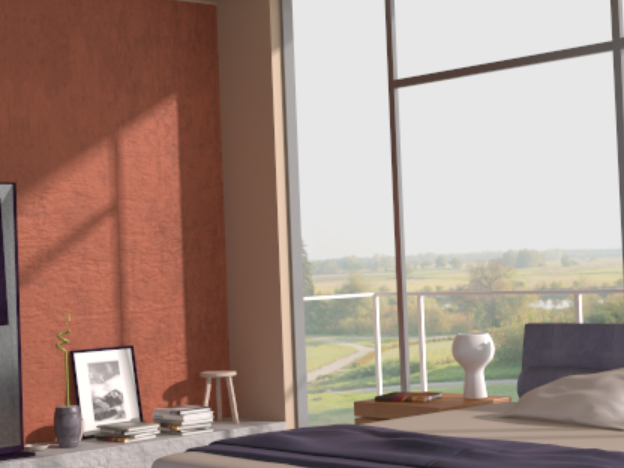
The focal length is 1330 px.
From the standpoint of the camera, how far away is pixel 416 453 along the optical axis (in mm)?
4880

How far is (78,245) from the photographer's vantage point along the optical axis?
8504 mm

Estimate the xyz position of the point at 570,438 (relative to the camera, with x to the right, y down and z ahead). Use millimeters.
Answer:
(1041, 823, 5342)

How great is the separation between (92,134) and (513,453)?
4594 millimetres

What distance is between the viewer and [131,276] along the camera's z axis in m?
8.75

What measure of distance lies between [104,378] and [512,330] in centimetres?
1815

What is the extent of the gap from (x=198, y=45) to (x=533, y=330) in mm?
3537

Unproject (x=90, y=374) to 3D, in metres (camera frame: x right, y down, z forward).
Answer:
(-1.40, 0.89, 8.48)

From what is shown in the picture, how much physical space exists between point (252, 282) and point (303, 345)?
56cm

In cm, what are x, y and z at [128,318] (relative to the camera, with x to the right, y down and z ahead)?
(-120, 55, 873)

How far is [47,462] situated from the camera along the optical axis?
7642 millimetres

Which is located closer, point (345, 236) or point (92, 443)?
point (92, 443)

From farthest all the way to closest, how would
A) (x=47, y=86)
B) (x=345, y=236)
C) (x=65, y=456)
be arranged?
(x=345, y=236) > (x=47, y=86) > (x=65, y=456)

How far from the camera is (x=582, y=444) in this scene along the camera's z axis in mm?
5159

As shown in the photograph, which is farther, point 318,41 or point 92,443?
point 318,41

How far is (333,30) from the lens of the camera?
25897 millimetres

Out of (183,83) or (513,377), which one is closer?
(183,83)

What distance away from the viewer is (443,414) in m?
6.33

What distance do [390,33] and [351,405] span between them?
18.1m

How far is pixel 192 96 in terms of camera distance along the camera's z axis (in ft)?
30.0

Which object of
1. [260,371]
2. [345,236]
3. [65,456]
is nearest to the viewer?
[65,456]

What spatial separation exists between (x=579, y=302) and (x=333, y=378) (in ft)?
58.6

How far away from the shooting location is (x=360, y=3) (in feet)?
85.0
